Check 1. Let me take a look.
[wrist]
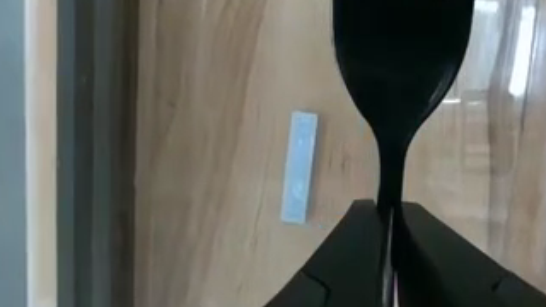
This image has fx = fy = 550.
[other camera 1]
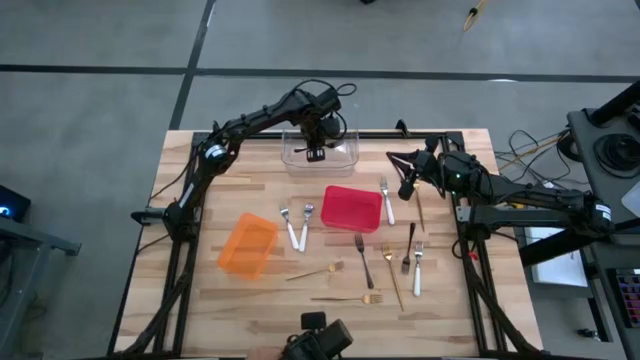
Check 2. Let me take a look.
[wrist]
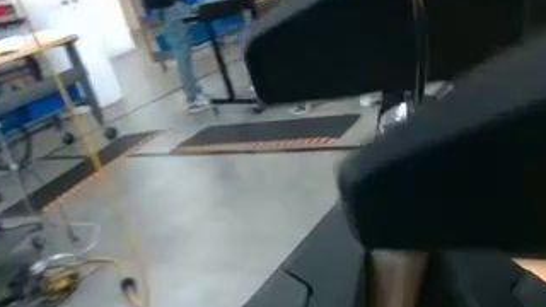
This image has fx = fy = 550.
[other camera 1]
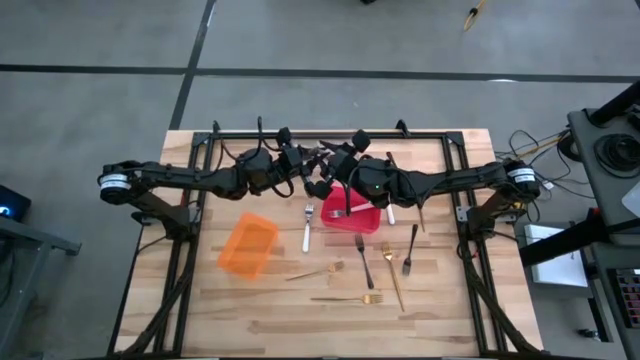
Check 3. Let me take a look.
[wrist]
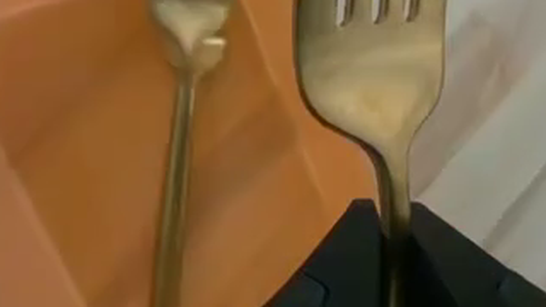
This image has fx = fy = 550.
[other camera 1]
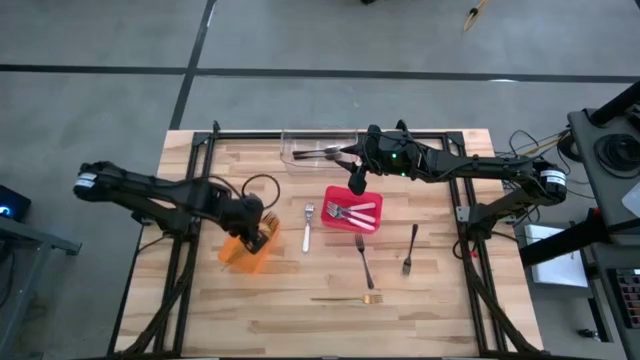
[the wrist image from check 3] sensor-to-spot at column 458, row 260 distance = 7.7 centimetres.
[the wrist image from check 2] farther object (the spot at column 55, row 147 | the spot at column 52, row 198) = The spot at column 55, row 147.
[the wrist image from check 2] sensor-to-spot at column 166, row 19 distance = 479.1 centimetres.
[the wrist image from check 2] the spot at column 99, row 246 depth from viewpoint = 309.6 centimetres.
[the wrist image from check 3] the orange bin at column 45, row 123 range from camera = 22.3 centimetres.
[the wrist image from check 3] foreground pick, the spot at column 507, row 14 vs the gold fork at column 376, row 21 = The gold fork at column 376, row 21.
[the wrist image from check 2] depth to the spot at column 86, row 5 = 551.7 centimetres.
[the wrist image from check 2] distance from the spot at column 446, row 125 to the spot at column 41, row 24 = 571.2 centimetres.
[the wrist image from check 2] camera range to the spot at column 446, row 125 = 5.3 centimetres.
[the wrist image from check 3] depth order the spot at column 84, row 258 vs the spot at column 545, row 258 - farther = The spot at column 545, row 258.
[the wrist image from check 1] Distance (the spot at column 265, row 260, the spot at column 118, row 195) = 5.8 centimetres.
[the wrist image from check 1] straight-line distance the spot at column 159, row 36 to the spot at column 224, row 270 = 8.8 centimetres.
